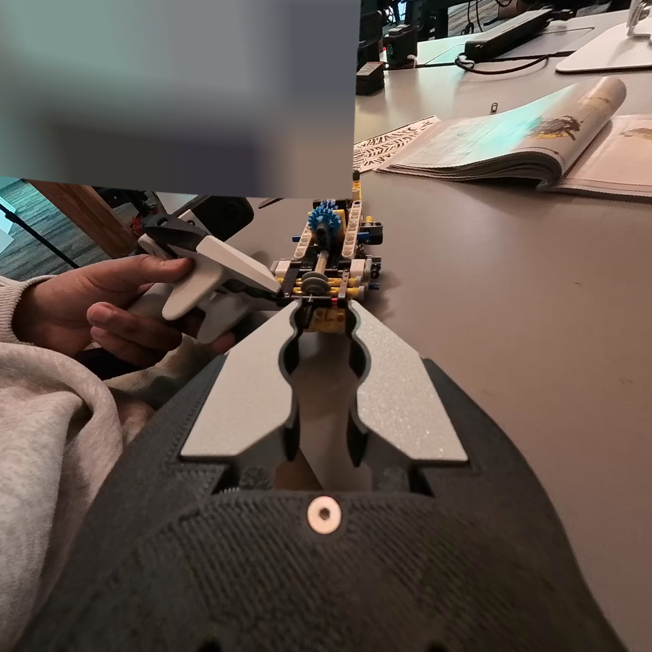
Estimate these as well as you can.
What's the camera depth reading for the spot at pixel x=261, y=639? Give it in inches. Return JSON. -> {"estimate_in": 1.5}
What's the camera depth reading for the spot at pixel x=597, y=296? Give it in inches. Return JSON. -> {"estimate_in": 6.4}
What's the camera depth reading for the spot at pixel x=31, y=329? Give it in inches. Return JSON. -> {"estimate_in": 7.3}
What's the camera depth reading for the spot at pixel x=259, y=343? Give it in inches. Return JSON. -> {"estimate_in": 3.9}
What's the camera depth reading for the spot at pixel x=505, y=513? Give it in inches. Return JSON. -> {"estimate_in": 2.1}
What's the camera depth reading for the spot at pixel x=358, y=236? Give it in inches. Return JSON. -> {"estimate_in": 7.6}
